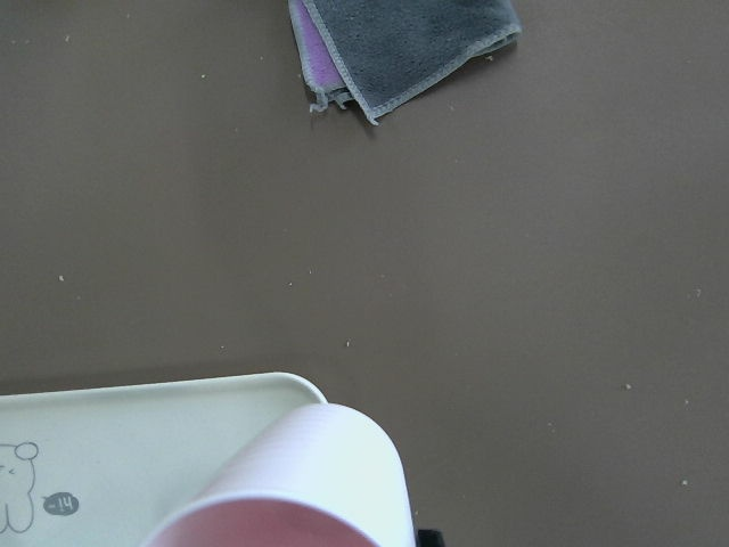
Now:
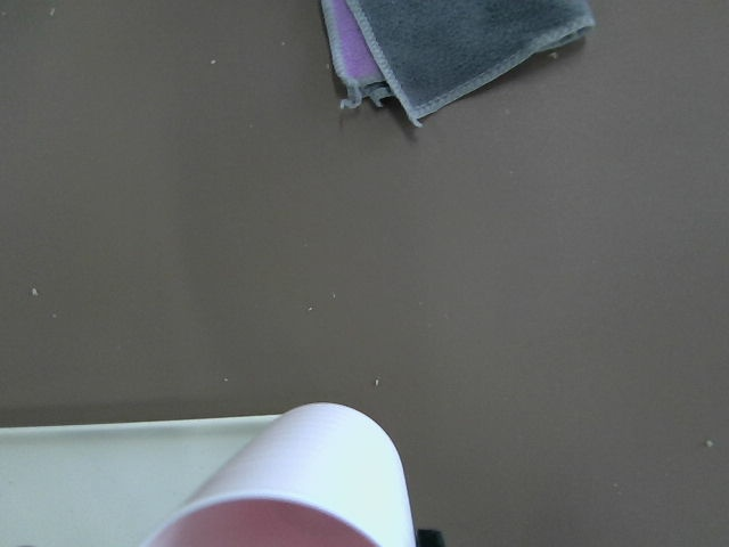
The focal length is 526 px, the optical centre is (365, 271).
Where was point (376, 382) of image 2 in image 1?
[347, 343]
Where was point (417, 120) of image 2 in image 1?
[374, 119]
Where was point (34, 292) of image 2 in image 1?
[61, 278]
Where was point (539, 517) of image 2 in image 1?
[487, 453]
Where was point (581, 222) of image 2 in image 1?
[516, 201]
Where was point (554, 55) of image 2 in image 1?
[490, 58]
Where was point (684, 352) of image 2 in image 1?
[606, 309]
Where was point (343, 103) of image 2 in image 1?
[312, 107]
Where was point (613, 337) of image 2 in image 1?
[546, 298]
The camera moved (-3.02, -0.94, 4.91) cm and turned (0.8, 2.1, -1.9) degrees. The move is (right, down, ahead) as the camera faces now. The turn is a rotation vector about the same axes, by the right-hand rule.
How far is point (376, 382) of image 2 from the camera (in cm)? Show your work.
Match in image 1: (347, 343)
Lens distortion: small
Without the rotation = (347, 343) rotated by (-0.8, -2.1, 1.9) degrees = (325, 350)
Parallax in x = 325 - 376 = -51 px
Pixels from centre = 325 - 365 = -40 px
Depth = (focal length * move right - pixels from centre * move ahead) / parallax = (526 * (-3.02) - (-40) * 4.91) / (-51) = (-1588.52 - (-196.4)) / (-51) = -1392.12 / (-51) = 27.3 cm
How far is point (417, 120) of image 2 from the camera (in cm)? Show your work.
Match in image 1: (374, 119)
Lens distortion: small
Without the rotation = (374, 119) rotated by (-0.8, -2.1, 1.9) degrees = (360, 127)
Parallax in x = 360 - 417 = -57 px
Pixels from centre = 360 - 365 = -5 px
Depth = (focal length * move right - pixels from centre * move ahead) / parallax = (526 * (-3.02) - (-5) * 4.91) / (-57) = (-1588.52 - (-24.55)) / (-57) = -1563.97 / (-57) = 27.4 cm
